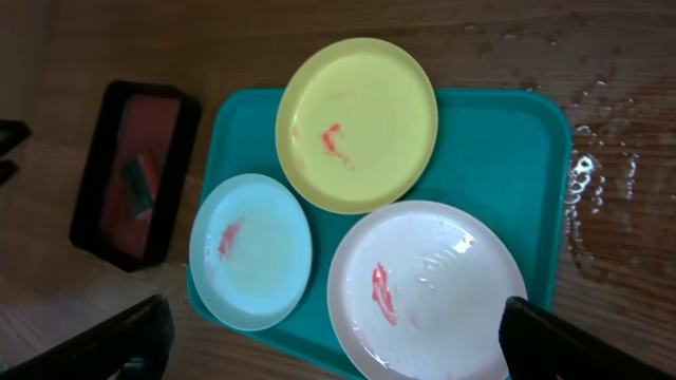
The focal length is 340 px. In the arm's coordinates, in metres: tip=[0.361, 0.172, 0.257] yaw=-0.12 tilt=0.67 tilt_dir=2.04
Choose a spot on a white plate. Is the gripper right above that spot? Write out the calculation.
White plate: pixel (444, 285)
Where the gripper would land: (444, 254)
Offset right in the image ≈ 0.000 m
Offset up in the image ≈ -0.029 m
Image right, in the arm's axes = (cos(yaw), sin(yaw)) = (cos(-0.12), sin(-0.12)) = (0.993, -0.120)
Image up, in the arm's axes = (-sin(yaw), cos(yaw)) = (0.120, 0.993)
Move = offset right × image right + offset up × image up = 0.000 × (0.993, -0.120) + (-0.029) × (0.120, 0.993) = (-0.003, -0.029) m
New position = tip + move = (0.361, 0.172) + (-0.003, -0.029) = (0.358, 0.143) m
Distance to move = √((-0.003)² + (-0.029)²) = 0.029 m
Lined up (within 0.02 m)? 0.029 ≥ 0.02, so no
